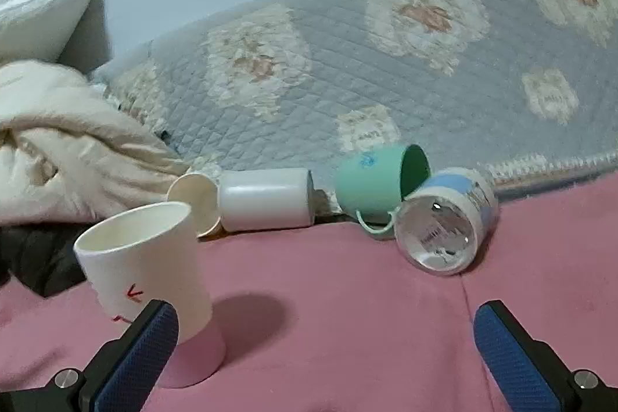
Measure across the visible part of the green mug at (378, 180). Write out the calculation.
Real size: about 9.5 cm
Endpoints: (353, 217), (402, 145)
Size in pixels = sqrt((402 - 353)^2 + (217 - 145)^2) = 87 px
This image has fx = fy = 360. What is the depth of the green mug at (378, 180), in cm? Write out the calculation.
Distance = focal length * real size / size in pixels = 360 * 9.5 / 87 = 39.3 cm
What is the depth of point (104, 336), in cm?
24.8
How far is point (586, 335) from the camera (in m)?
0.158
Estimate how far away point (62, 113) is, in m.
0.378
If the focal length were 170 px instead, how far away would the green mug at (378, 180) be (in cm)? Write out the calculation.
Distance = focal length * real size / size in pixels = 170 * 9.5 / 87 = 18.6 cm
